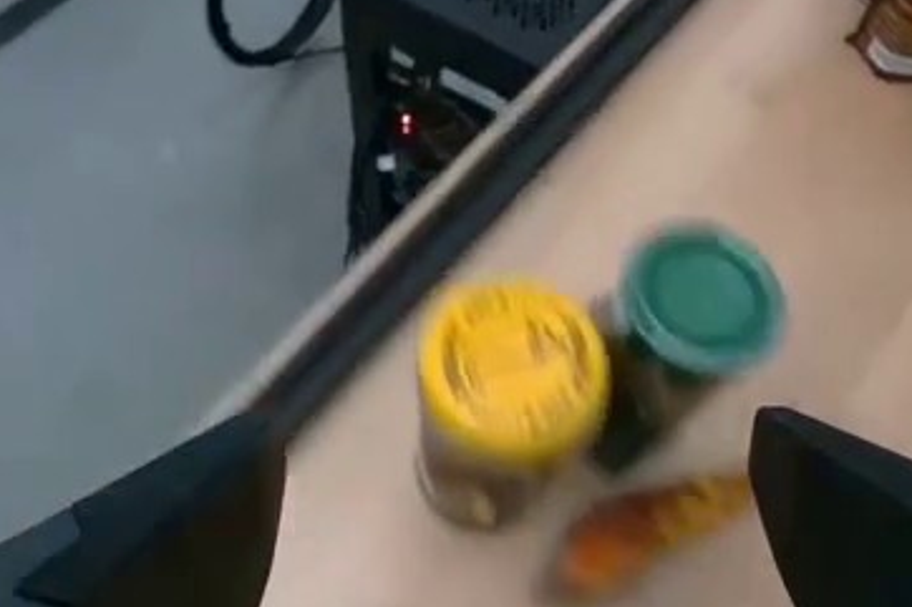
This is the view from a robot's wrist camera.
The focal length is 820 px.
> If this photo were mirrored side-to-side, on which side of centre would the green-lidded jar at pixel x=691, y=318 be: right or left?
left
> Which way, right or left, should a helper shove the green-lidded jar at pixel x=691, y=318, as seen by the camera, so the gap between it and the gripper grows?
right
